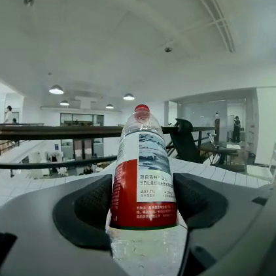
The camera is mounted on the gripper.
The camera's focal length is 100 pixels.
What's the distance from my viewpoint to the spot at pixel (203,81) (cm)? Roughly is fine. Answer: 258cm.
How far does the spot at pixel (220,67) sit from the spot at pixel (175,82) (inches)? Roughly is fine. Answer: 69in.
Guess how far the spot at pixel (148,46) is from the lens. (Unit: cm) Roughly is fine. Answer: 228cm.
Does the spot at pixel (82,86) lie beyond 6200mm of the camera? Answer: No.
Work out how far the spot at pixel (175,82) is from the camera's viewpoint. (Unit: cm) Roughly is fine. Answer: 338cm.
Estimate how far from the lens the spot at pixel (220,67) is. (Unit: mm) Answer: 2007mm.
